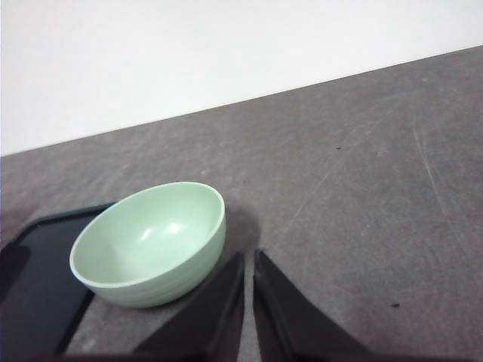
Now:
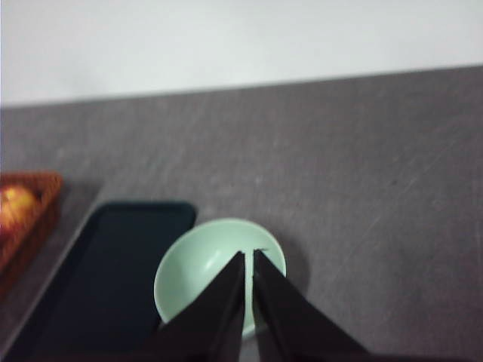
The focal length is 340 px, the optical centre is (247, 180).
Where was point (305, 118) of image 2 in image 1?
[249, 122]
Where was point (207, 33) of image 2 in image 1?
[149, 65]
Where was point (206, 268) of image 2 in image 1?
[143, 249]
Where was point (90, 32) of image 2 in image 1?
[34, 79]
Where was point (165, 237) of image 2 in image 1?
hidden
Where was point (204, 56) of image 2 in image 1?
[148, 89]
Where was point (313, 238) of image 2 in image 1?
[262, 203]
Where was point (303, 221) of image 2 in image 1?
[251, 192]
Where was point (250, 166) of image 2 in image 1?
[195, 164]
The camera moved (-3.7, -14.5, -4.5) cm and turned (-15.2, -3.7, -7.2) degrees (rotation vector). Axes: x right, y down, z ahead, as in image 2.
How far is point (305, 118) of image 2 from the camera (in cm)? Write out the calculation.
Same point in image 1: (249, 122)
Lens distortion: small
Corrected for the turn = (249, 122) rotated by (15.2, 3.7, 7.2) degrees = (286, 24)
Shift in y = 24 - 118 = -94 px
Pixels from centre = 24 - 180 = -156 px
Depth = (focal length × move down - pixels from centre × move ahead) / shift = (340 × (-14.5) - (-156) × (-4.5)) / (-94) = (-4930 - 702) / (-94) = -5632 / (-94) = 59.9 cm
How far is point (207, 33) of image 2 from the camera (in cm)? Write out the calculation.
Same point in image 1: (149, 65)
Lens distortion: small
Corrected for the turn = (149, 65) rotated by (15.2, 3.7, 7.2) degrees = (183, -57)
Shift in y = -57 - 33 = -90 px
Pixels from centre = -57 - 180 = -237 px
Depth = (focal length × move down - pixels from centre × move ahead) / shift = (340 × (-14.5) - (-237) × (-4.5)) / (-90) = (-4930 - 1066.5) / (-90) = -5996.5 / (-90) = 66.6 cm
